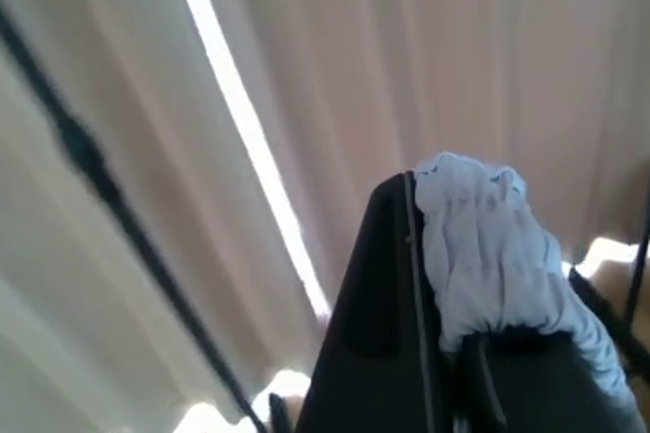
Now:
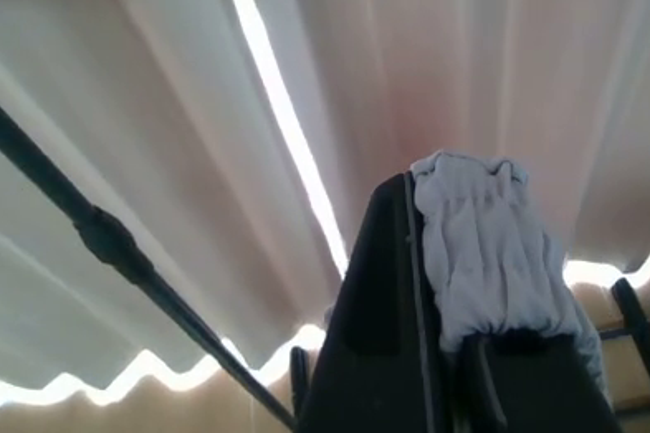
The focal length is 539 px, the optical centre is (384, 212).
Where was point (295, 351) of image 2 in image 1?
[273, 398]
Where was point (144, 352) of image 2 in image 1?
out of view
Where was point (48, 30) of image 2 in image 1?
[25, 16]
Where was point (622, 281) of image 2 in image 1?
[573, 271]
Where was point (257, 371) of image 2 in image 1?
[235, 423]
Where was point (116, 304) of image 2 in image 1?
[84, 344]
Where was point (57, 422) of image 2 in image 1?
out of view
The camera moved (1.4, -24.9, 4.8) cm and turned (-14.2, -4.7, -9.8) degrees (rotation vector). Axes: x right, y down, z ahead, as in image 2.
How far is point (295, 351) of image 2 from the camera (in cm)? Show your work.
Same point in image 1: (273, 398)
Lens distortion: small
Without the rotation = (273, 398) rotated by (14.2, 4.7, 9.8) degrees = (305, 240)
Shift in y = 240 - 351 = -111 px
Pixels from centre = 240 - 212 = 28 px
Depth = (focal length * move down - pixels from centre * move ahead) / shift = (539 * (-24.9) - 28 * 4.8) / (-111) = (-13421.1 - 134.4) / (-111) = -13555.5 / (-111) = 122.1 cm
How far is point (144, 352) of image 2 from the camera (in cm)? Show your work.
Same point in image 1: out of view, so can't triangulate
Estimated depth: about 126.8 cm
